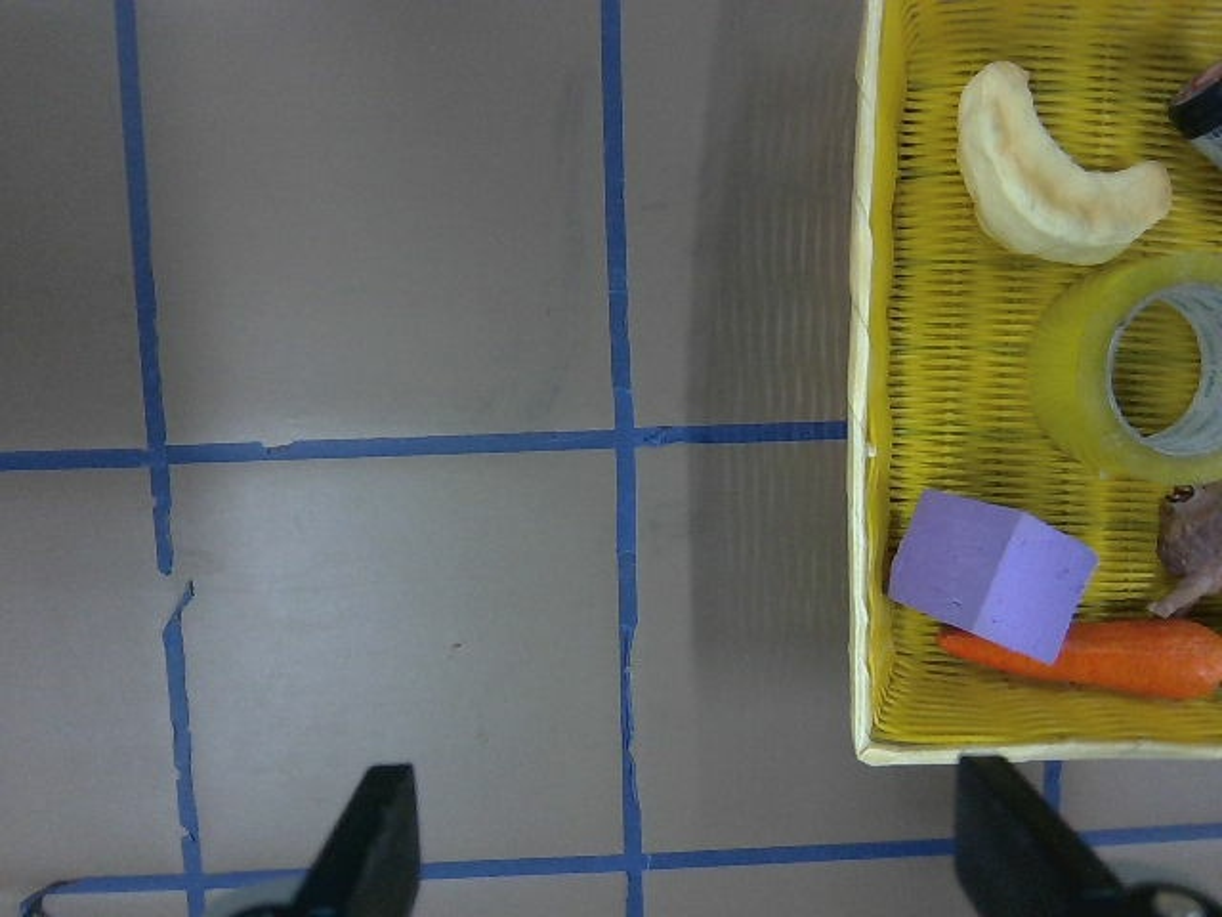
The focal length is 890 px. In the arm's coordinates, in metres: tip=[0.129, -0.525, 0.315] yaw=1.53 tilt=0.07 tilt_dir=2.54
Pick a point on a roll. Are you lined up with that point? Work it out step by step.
Roll: at (1079, 333)
Spot straight below the gripper: (621, 543)
Error right in the image: about 0.218 m
Error up in the image: about 0.104 m
Image right, in the arm's axes = (cos(yaw), sin(yaw)) = (cos(1.53), sin(1.53)) = (0.041, 0.999)
Image up, in the arm's axes = (-sin(yaw), cos(yaw)) = (-0.999, 0.041)
Move = error right * image right + error up * image up = 0.218 * (0.041, 0.999) + 0.104 * (-0.999, 0.041) = (-0.095, 0.222) m
Goal = tip + move = (0.129, -0.525) + (-0.095, 0.222) = (0.034, -0.303) m
Distance to move = sqrt((-0.095)^2 + 0.222^2) = 0.241 m
Lined up (within 0.02 m)? 0.241 >= 0.02, so no
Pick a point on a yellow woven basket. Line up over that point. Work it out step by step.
Yellow woven basket: at (948, 306)
Spot straight below the gripper: (621, 543)
Error right in the image: about 0.172 m
Error up in the image: about 0.122 m
Image right, in the arm's axes = (cos(yaw), sin(yaw)) = (cos(1.53), sin(1.53)) = (0.041, 0.999)
Image up, in the arm's axes = (-sin(yaw), cos(yaw)) = (-0.999, 0.041)
Move = error right * image right + error up * image up = 0.172 * (0.041, 0.999) + 0.122 * (-0.999, 0.041) = (-0.115, 0.177) m
Goal = tip + move = (0.129, -0.525) + (-0.115, 0.177) = (0.014, -0.348) m
Distance to move = sqrt((-0.115)^2 + 0.177^2) = 0.211 m
Lined up already (within 0.02 m)? 0.211 >= 0.02, so no
